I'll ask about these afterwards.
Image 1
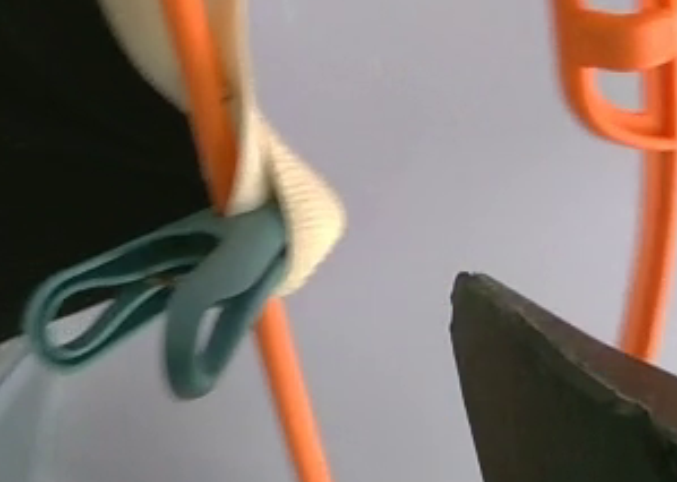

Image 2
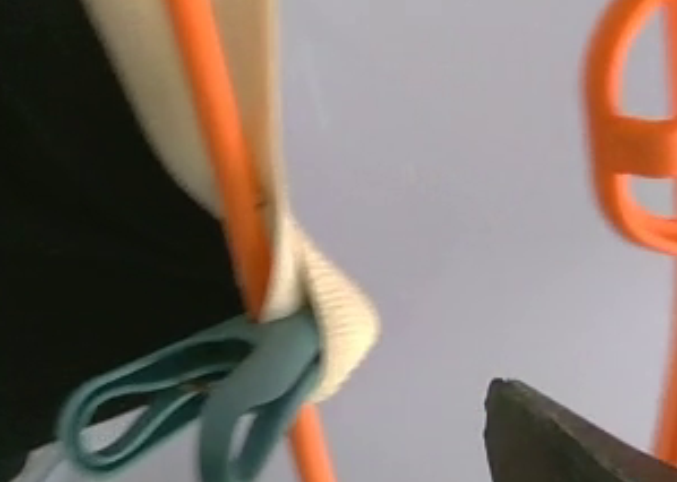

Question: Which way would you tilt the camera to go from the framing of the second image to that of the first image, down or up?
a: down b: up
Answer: a

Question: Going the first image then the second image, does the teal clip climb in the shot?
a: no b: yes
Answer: a

